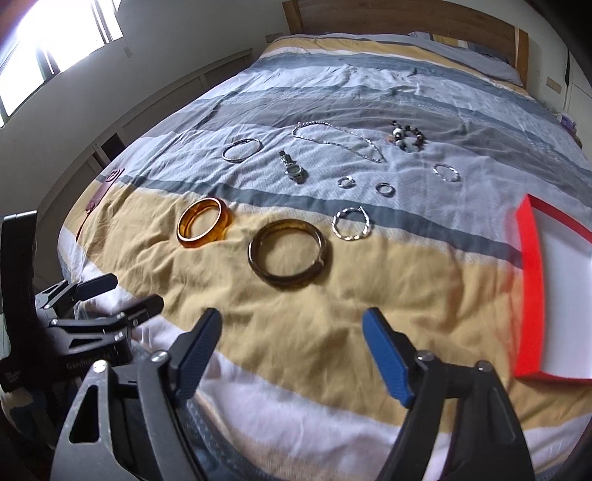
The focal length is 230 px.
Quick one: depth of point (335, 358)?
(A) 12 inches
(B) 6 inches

B

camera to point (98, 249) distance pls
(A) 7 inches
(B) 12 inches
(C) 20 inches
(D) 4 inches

B

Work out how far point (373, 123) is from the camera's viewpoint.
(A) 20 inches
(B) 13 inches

B

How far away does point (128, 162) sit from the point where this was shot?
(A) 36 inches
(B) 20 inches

B

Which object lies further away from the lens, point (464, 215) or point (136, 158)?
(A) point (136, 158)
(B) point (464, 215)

A

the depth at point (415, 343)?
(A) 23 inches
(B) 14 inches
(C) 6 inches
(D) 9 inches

C

